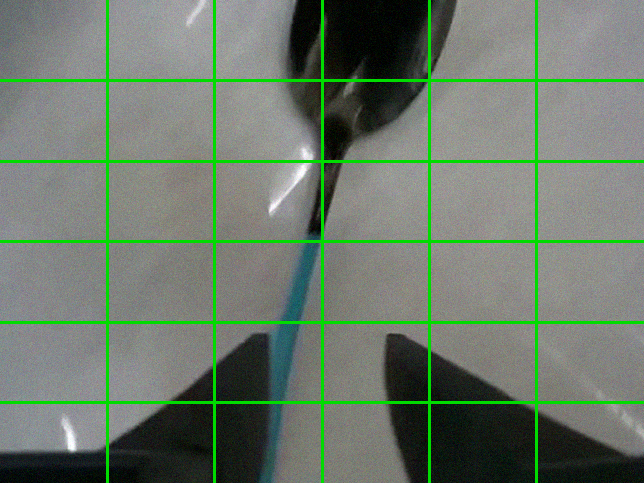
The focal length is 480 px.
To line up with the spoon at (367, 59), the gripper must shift right.
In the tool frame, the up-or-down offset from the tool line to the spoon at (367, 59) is seven centimetres up.
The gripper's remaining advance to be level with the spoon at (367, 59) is five centimetres.
